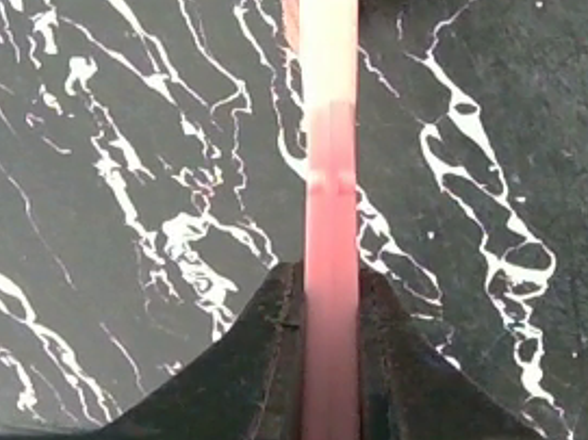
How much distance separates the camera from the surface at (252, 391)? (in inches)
3.5 inches
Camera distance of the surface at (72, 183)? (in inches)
14.8 inches
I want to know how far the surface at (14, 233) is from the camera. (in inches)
16.5 inches
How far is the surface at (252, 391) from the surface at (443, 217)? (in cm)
21.7 centimeters
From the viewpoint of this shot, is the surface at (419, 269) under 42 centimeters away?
yes
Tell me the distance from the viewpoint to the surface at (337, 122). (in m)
0.123 meters
